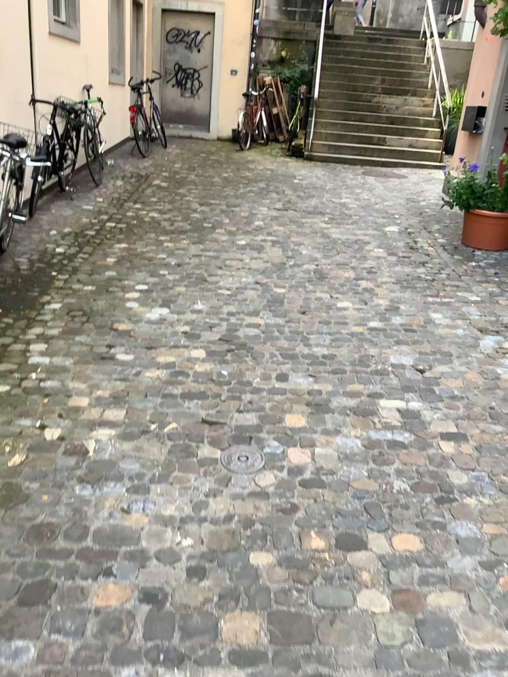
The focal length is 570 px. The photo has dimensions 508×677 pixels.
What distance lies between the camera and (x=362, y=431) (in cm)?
262

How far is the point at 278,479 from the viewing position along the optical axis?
2293 millimetres

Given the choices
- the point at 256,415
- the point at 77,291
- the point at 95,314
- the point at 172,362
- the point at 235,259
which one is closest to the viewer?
the point at 256,415

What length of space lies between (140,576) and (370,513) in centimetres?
87

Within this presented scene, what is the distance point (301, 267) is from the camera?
182 inches

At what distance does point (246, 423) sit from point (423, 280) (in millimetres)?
2461

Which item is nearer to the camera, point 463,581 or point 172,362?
point 463,581

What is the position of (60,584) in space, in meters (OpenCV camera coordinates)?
(-0.61, 0.80, 1.79)

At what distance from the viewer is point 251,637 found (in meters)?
1.65

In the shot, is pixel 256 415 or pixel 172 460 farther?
pixel 256 415

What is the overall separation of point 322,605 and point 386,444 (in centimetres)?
93

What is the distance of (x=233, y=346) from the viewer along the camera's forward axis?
3.31 metres

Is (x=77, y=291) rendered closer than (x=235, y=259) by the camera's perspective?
Yes

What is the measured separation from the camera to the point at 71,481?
222cm

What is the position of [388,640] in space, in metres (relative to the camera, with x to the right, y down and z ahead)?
(0.40, 0.90, 1.65)

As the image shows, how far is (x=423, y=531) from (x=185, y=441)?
41.0 inches

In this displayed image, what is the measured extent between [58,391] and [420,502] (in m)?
1.76

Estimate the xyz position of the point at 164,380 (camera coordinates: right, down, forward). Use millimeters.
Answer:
(-462, 258, 2939)

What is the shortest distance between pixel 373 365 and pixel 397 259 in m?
2.01

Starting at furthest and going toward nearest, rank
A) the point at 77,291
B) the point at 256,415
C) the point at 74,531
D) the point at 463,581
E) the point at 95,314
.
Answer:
the point at 77,291 → the point at 95,314 → the point at 256,415 → the point at 74,531 → the point at 463,581

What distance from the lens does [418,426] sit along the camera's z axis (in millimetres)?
2682

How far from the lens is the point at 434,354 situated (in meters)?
3.36

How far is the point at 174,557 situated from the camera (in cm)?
191
